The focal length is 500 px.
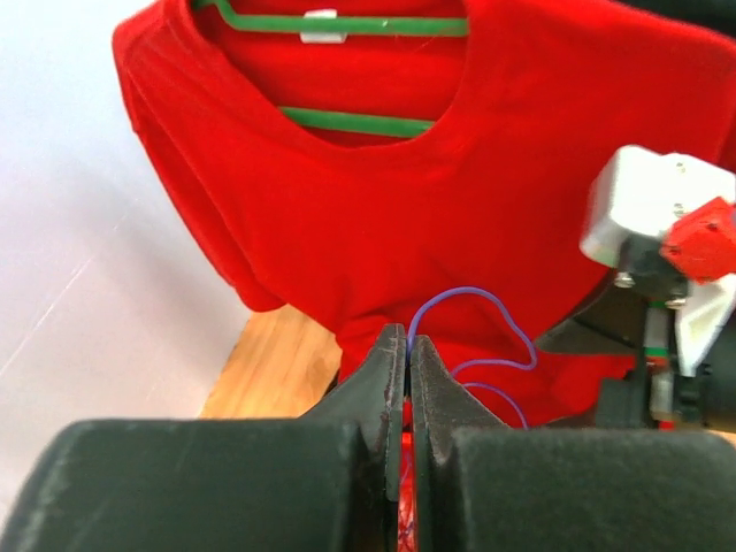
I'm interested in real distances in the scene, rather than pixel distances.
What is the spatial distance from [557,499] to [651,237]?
0.482 ft

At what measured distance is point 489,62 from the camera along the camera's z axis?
0.755 feet

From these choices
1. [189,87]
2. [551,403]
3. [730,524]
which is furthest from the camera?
[551,403]

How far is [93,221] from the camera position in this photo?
511 millimetres

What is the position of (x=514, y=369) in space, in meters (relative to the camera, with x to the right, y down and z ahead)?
(0.152, 0.097, 0.501)

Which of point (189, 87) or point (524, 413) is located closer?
point (189, 87)

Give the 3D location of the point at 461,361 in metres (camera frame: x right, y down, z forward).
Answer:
(0.098, 0.090, 0.512)

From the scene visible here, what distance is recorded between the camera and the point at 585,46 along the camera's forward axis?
0.204 metres

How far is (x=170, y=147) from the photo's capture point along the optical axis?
1.329 ft

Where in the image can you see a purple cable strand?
[466,290]

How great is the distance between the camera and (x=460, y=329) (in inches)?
20.84

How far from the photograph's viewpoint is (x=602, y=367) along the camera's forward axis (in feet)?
1.195

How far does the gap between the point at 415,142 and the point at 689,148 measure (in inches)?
5.64

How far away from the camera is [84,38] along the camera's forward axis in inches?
19.39

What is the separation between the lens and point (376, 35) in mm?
252

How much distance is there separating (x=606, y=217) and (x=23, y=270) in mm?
480

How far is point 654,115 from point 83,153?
493mm

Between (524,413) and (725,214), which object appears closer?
(725,214)
